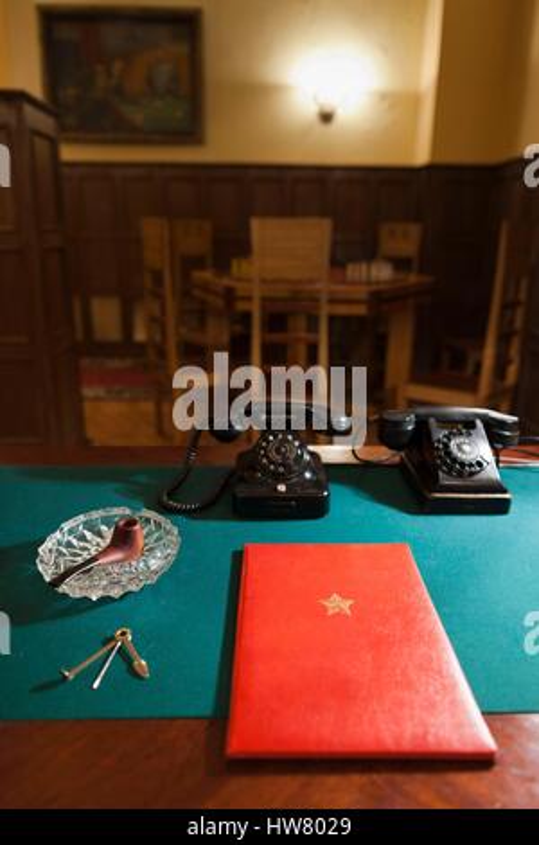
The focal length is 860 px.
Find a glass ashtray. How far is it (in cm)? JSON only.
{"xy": [96, 540], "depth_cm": 110.8}
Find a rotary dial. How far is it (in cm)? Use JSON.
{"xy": [460, 453], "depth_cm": 124.6}
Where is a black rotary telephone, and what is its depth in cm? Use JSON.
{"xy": [268, 466], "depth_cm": 122.8}
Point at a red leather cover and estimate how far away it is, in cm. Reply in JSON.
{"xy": [345, 660], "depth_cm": 89.5}
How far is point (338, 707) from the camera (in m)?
0.843
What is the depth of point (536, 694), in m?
0.874
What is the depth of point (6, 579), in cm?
104.3
